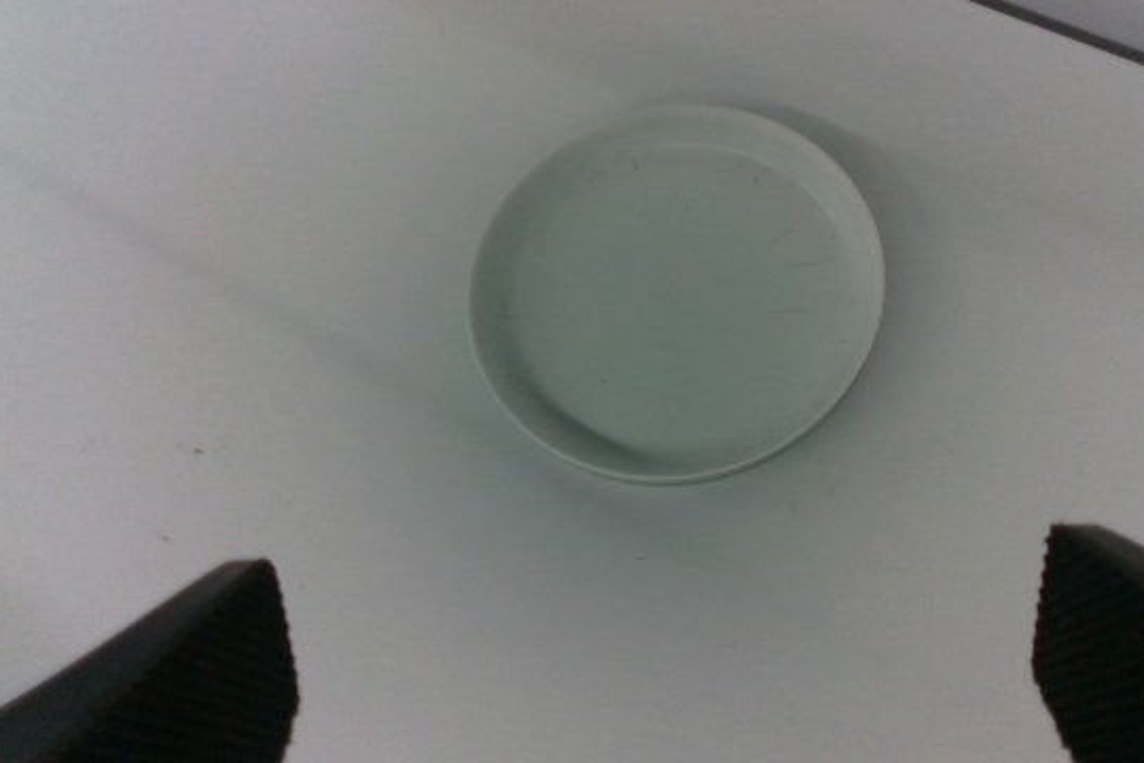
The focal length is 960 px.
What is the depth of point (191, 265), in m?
0.485
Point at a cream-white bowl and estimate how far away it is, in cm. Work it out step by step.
Pixel: (674, 287)
Opposite edges: (492, 389), (866, 202)
Size in the image = √((866 - 492)² + (389 - 202)²) = 418 px
True size ≈ 18.8 cm
Distance from the camera = focal length × true size / size in the image = 960 × 18.8 / 418 = 43.2 cm
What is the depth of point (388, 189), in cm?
48.8
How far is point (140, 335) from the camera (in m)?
0.474
